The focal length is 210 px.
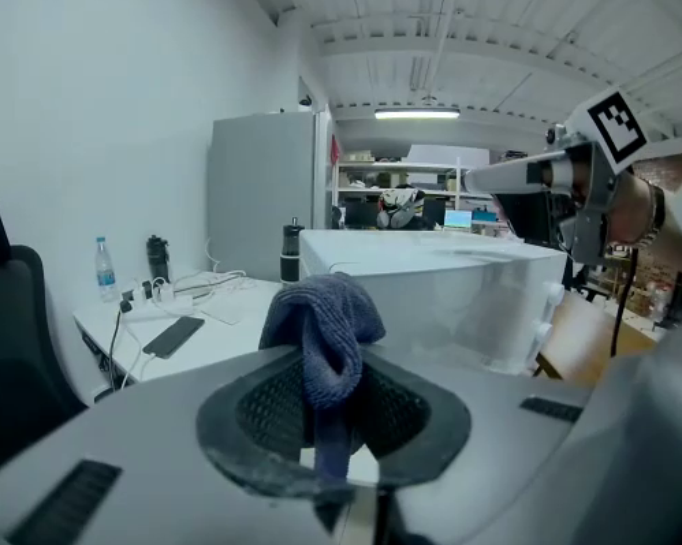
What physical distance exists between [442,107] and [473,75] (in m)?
0.958

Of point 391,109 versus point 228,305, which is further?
point 391,109

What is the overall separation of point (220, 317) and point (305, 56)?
2.050 metres

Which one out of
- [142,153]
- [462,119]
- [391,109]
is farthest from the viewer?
[462,119]

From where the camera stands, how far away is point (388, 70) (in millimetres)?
1850

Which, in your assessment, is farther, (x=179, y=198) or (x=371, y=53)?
(x=371, y=53)

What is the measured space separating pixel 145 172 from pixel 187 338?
0.674 m

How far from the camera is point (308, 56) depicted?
1.213 metres

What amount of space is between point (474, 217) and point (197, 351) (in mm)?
3661

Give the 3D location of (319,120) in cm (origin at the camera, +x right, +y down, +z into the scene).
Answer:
(-8.3, -62.3, 71.0)

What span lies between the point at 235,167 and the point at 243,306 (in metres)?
0.617

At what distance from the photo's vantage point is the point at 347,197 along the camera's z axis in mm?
3690

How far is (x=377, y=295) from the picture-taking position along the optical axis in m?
0.155

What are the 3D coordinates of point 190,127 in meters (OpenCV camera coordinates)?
(-0.703, -0.663, 0.676)

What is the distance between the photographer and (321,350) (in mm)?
95

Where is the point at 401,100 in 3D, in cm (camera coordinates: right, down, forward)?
(101.3, -267.7, 254.9)

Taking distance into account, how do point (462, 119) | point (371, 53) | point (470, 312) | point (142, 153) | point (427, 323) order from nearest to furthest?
point (427, 323)
point (470, 312)
point (142, 153)
point (371, 53)
point (462, 119)

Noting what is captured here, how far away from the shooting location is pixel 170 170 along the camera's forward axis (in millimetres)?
645

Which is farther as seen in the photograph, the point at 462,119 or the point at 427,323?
the point at 462,119

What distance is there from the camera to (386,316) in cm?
16.0

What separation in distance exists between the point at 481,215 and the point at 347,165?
2.304 m

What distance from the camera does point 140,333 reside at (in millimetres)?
387

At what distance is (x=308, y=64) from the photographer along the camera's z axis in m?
1.242
